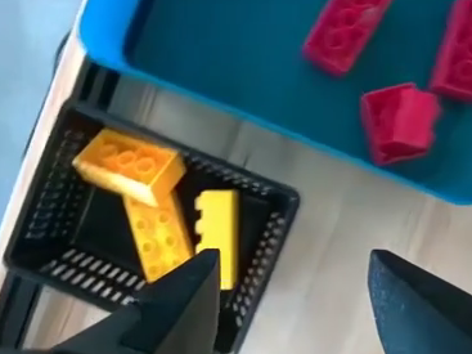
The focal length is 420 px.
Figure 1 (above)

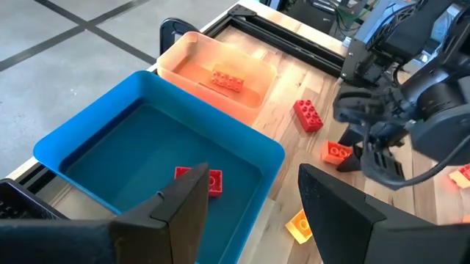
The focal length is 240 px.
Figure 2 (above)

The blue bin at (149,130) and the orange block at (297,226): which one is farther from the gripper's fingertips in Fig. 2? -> the blue bin
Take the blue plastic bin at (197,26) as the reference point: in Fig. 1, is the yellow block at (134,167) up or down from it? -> down
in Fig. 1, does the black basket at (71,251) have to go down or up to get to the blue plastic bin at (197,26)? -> up
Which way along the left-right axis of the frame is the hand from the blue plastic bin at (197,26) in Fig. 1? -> right
